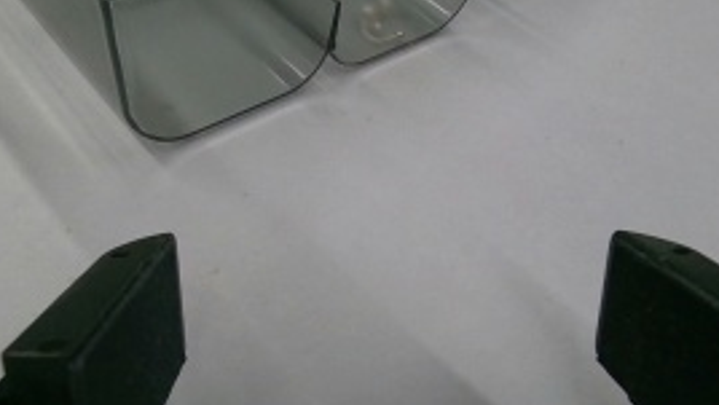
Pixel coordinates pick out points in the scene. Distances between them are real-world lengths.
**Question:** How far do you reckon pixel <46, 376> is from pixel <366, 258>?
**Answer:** 0.086 metres

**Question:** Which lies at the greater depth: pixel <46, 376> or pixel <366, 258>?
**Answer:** pixel <366, 258>

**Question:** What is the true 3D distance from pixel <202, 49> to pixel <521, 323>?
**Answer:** 0.094 metres

